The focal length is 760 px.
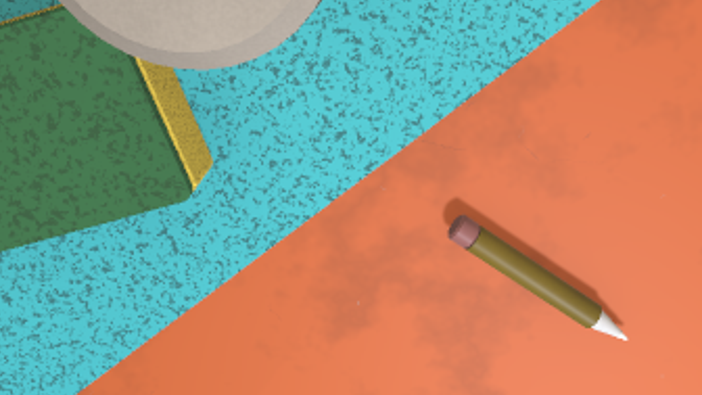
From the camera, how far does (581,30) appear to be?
0.258 m

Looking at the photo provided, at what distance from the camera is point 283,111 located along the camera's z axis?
279 millimetres

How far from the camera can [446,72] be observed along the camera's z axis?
0.878 feet

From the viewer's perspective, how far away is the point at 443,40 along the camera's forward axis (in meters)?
0.263

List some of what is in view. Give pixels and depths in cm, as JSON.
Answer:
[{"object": "pen", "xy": [531, 274], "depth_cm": 28.6}, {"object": "sponge", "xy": [3, 138], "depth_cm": 25.8}]

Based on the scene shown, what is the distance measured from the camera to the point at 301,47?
269 millimetres
